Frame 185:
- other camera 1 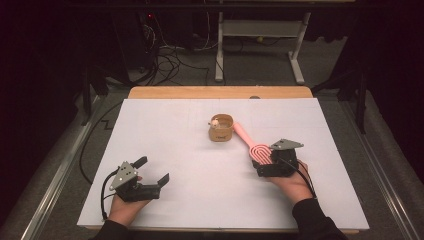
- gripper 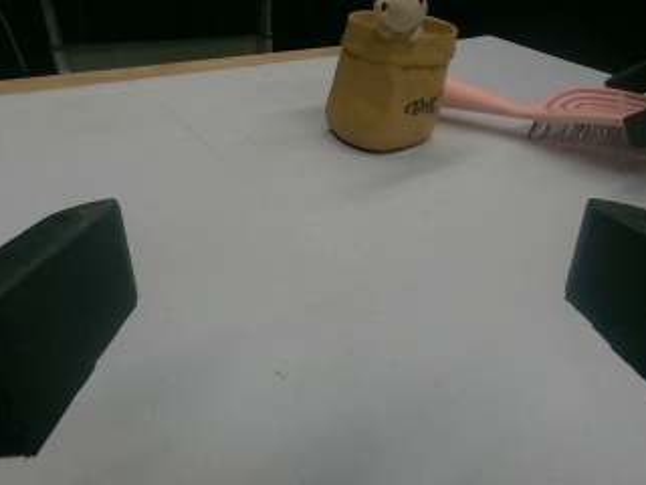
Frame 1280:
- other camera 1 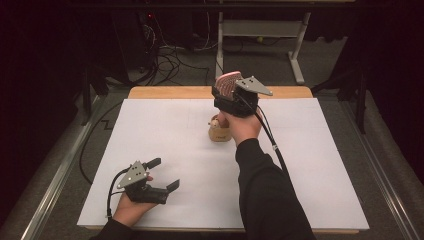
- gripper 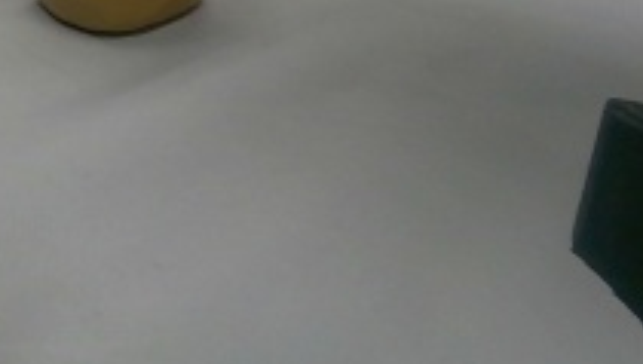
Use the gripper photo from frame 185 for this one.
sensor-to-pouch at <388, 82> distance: 27.6 cm
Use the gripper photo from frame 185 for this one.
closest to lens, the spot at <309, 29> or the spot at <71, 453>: The spot at <71, 453>
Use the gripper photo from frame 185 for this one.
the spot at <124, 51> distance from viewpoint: 152.3 cm
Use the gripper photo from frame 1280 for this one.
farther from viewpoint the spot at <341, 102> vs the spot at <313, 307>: The spot at <341, 102>
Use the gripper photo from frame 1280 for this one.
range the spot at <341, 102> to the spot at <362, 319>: 11.2 cm
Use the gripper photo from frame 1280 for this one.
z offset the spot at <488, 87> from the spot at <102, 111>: 7.5 cm
